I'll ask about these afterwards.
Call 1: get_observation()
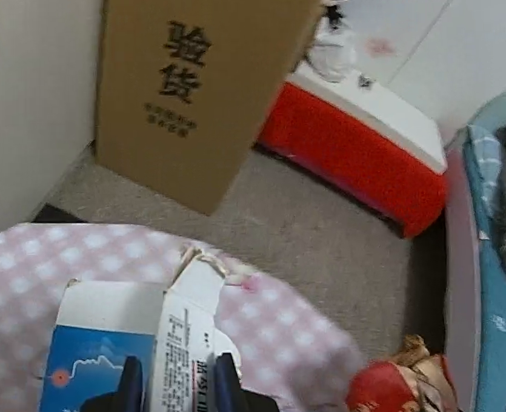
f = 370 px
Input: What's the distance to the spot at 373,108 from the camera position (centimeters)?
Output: 126.1
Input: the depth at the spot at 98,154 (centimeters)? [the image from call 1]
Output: 114.5
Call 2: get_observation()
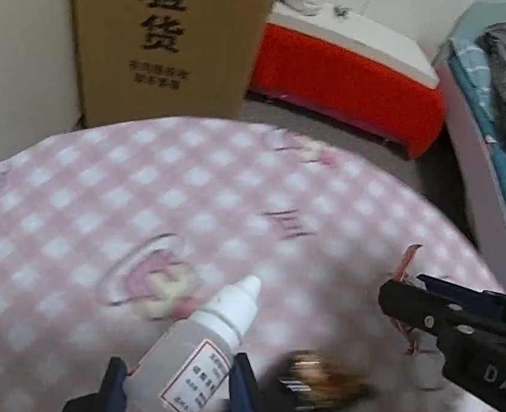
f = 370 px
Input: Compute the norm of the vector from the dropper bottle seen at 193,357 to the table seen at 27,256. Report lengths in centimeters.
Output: 13.5
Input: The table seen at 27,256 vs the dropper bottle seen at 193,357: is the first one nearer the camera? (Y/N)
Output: N
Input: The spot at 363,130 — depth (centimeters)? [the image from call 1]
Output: 123.0
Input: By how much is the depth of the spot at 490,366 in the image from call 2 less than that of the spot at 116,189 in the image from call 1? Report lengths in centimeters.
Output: 105.1
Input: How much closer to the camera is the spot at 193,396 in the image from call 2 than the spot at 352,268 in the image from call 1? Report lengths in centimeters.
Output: 123.3
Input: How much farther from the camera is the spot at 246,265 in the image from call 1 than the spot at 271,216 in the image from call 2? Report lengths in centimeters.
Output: 8.8
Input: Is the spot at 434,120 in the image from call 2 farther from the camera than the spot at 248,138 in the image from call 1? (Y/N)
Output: Y
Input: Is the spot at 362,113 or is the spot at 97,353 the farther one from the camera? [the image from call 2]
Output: spot at 362,113
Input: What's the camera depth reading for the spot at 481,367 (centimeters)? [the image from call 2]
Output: 9.9
